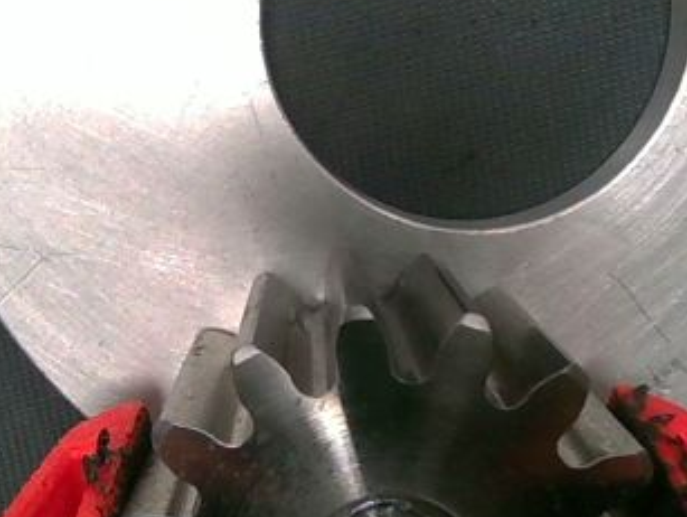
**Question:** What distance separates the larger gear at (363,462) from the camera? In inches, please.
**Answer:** 3.0 in

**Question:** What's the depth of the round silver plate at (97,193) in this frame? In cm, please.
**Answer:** 10.1 cm

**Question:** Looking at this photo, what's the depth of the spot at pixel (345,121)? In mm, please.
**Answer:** 106 mm

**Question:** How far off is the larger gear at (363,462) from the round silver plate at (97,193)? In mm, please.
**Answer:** 47 mm

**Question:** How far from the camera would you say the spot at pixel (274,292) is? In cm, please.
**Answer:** 10.0 cm

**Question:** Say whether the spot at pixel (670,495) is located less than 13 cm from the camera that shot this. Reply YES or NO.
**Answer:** YES

